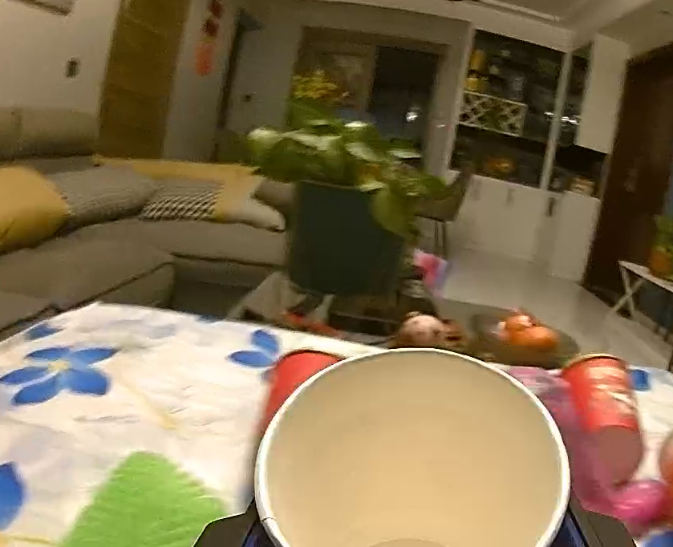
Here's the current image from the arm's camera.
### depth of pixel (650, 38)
3.30 metres

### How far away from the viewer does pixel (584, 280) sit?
4.17 metres

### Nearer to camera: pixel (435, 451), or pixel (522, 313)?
pixel (435, 451)

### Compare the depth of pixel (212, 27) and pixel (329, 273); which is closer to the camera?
pixel (329, 273)

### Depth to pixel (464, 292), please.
3.10 metres

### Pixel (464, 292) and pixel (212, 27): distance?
3.01 metres

